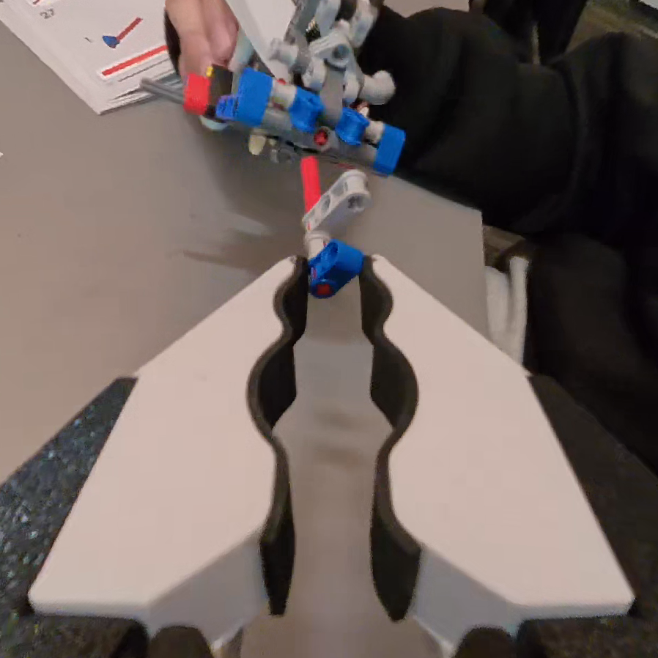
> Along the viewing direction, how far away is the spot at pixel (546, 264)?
Roughly 422 mm from the viewpoint.
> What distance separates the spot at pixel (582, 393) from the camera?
It's roughly 335 mm from the lens.
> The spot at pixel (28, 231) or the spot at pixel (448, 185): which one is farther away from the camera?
That would be the spot at pixel (448, 185).
